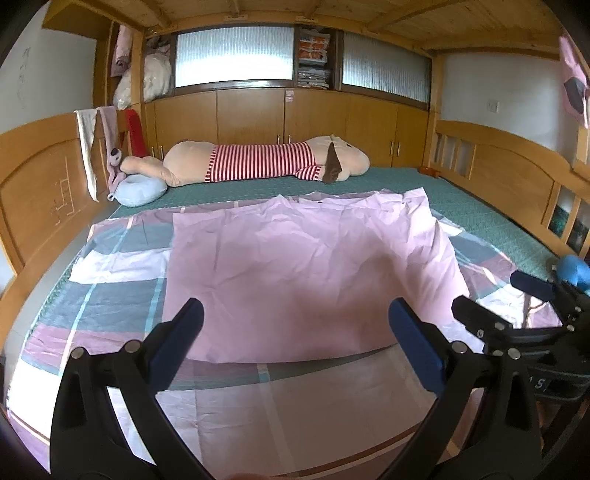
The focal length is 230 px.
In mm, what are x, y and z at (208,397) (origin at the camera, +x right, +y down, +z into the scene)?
(-120, 224, 238)

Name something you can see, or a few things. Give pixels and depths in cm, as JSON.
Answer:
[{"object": "bed", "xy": [479, 207], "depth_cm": 89.9}, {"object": "pink sheet", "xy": [306, 273], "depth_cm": 32.1}, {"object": "checked cover", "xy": [110, 295], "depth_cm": 36.8}]

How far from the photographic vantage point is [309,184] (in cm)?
102.1

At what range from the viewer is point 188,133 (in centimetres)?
109.0

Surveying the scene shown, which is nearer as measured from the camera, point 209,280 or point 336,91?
point 209,280

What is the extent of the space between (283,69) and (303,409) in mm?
1479

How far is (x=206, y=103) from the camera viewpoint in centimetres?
103.3

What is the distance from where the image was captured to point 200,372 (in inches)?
10.70

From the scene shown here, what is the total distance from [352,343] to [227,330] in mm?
167

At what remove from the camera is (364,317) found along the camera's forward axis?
282mm

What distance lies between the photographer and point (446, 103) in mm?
1122

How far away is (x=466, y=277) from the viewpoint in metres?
0.445

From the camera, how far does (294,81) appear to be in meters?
1.126

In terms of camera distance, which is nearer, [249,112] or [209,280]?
[209,280]

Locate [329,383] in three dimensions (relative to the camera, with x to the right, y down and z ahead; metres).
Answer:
(0.049, 0.208, 0.268)

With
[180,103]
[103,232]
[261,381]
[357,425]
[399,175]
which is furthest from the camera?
[399,175]

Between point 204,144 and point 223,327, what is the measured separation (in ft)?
3.289

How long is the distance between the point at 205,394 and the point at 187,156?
985 millimetres
